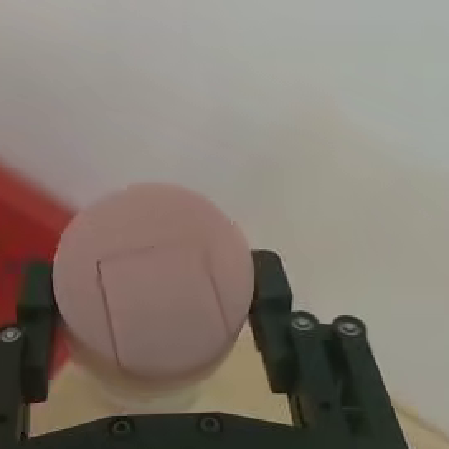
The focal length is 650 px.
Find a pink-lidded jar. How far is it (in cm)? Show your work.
Pixel: (154, 274)
Edge pixels: (56, 297), (251, 297)
Size in pixels = 251 - 56 = 195 px
True size ~ 4.7 cm
Distance from the camera = focal length * true size / size in pixels = 650 * 4.7 / 195 = 15.7 cm
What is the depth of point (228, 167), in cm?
29.7
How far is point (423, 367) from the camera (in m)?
0.285
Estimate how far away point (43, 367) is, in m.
0.146
